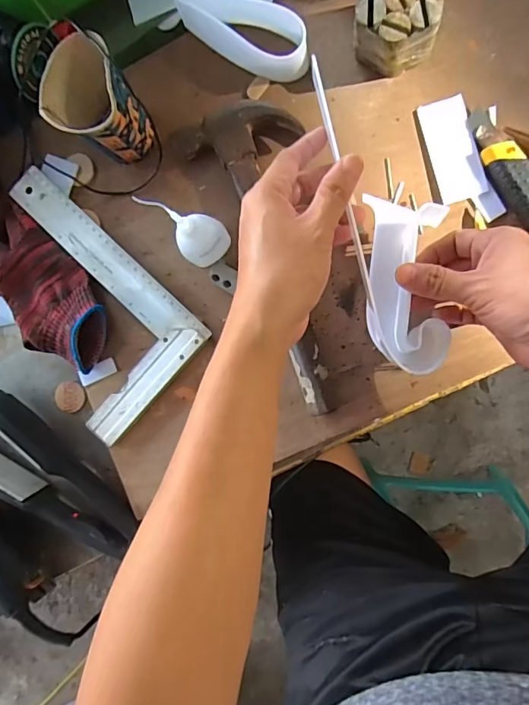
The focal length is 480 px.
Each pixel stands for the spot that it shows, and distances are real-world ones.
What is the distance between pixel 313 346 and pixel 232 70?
0.288 m

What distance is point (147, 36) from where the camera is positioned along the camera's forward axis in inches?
18.71

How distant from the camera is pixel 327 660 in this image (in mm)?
434

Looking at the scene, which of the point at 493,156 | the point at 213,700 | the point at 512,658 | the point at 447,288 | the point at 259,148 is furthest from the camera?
the point at 259,148

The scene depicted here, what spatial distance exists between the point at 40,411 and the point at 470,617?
1.501 feet

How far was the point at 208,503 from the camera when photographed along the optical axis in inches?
10.82

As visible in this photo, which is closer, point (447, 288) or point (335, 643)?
point (447, 288)

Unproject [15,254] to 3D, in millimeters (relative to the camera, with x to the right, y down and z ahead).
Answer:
(-251, -98, 478)

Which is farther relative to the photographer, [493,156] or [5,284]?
[5,284]

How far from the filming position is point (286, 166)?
340 millimetres

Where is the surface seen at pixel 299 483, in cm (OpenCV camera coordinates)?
(4.0, 15.2, 55.0)

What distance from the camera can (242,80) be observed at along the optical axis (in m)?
0.465

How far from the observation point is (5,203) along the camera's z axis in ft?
1.641

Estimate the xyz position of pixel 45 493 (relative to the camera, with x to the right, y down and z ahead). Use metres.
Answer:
(-0.225, 0.145, 0.487)

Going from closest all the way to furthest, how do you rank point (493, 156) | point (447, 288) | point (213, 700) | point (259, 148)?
point (213, 700), point (447, 288), point (493, 156), point (259, 148)

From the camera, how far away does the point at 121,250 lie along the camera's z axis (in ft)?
1.537

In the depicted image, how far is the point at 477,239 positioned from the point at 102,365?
1.181 feet

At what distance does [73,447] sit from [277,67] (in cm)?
43.9

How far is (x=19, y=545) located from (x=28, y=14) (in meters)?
0.533

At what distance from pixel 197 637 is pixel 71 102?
432mm

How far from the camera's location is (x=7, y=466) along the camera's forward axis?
481mm

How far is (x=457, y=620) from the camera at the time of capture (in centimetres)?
40.7

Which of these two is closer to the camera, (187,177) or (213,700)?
(213,700)
